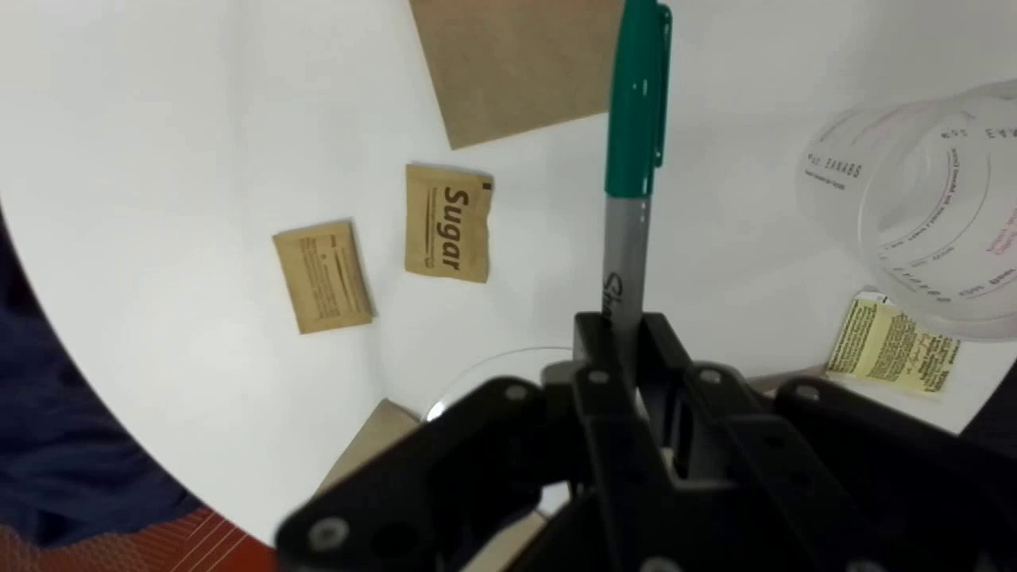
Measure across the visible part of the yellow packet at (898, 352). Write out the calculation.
Real size ≈ 6.6 cm
Edge pixels: (841, 329), (949, 372)
Apparent size = √((949 - 841)² + (372 - 329)²) = 116 px
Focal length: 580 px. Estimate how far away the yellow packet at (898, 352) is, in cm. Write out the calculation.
Depth = focal length × real size / apparent size = 580 × 6.6 / 116 = 33.0 cm
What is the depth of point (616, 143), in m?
0.150
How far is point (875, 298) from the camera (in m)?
0.319
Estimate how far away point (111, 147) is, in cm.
32.8
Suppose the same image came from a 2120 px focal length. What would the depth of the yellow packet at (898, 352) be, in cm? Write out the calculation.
Depth = focal length × real size / apparent size = 2120 × 6.6 / 116 = 120.6 cm
